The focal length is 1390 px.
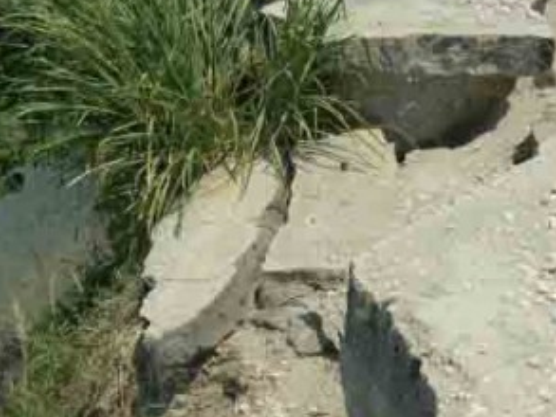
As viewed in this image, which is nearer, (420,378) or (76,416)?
(420,378)

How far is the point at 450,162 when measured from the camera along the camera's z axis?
6.22 meters

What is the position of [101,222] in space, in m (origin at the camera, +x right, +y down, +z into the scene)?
(-0.88, 0.07, 6.91)

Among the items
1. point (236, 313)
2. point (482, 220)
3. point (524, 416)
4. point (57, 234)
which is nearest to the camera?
point (524, 416)

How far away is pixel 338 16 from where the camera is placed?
638cm

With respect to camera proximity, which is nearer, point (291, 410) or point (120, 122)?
point (291, 410)

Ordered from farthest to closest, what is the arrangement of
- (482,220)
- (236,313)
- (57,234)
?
1. (57,234)
2. (236,313)
3. (482,220)

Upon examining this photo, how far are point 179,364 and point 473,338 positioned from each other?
1.76 metres

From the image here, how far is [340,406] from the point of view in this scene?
5.02 metres

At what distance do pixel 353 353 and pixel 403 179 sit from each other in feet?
6.66

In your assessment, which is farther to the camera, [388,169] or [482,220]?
[388,169]

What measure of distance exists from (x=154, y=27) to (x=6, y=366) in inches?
89.1

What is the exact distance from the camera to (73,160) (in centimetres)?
662

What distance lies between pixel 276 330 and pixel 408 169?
3.85 feet

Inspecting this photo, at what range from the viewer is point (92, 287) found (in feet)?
21.1

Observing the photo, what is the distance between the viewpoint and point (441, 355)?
12.6ft

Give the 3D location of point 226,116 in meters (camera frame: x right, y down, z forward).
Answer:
(-0.23, -0.41, 6.21)

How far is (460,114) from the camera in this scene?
6393 mm

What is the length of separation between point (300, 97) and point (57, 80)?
1.19m

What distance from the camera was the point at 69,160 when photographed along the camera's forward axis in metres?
6.62

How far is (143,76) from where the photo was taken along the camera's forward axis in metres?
6.09

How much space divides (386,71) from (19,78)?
173cm

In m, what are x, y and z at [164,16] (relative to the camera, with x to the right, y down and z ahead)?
(-0.51, -0.87, 6.28)
